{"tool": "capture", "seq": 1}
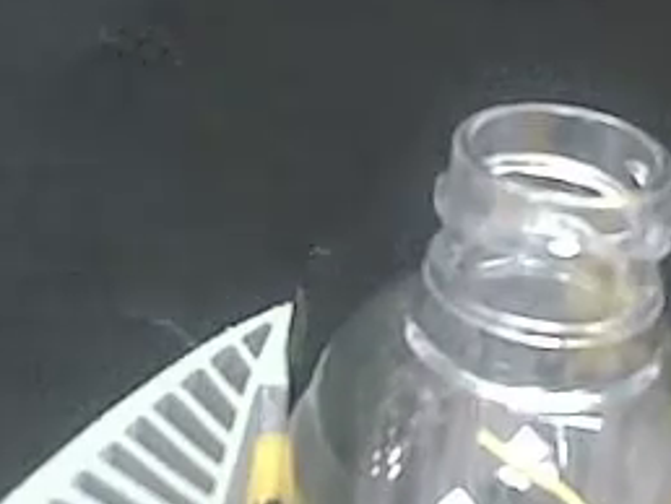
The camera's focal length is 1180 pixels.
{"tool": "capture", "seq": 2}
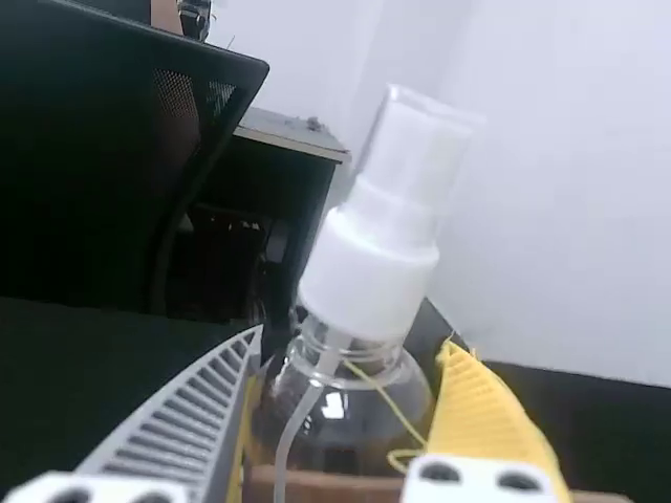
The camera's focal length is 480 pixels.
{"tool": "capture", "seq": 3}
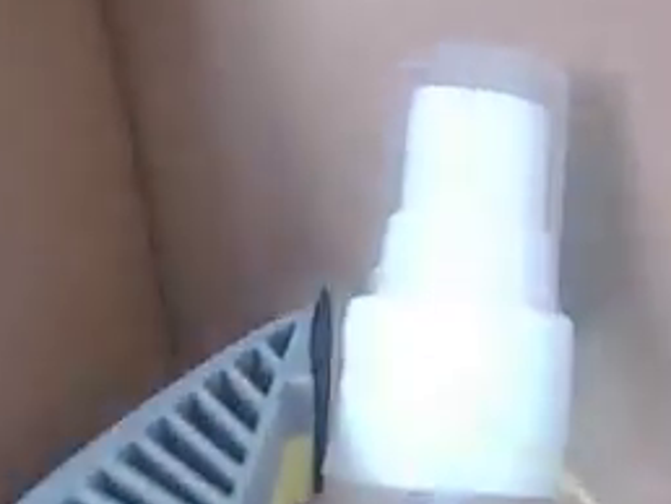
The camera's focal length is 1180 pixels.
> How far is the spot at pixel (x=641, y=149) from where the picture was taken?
12.2 centimeters
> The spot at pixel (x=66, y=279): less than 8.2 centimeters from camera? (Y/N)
N
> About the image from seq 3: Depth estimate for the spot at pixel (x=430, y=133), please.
12.0 centimeters
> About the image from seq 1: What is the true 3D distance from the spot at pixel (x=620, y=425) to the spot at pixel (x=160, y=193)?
9.3 centimeters
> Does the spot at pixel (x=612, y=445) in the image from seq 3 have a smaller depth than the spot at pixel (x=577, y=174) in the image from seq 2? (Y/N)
Y
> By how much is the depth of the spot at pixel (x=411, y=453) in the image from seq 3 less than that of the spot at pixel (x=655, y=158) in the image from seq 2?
52.7 centimeters
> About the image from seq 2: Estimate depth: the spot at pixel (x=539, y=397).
35.9 centimeters
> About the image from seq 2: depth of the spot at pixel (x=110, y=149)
54.2 centimeters
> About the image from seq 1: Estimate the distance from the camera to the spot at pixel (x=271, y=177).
17.9 centimeters
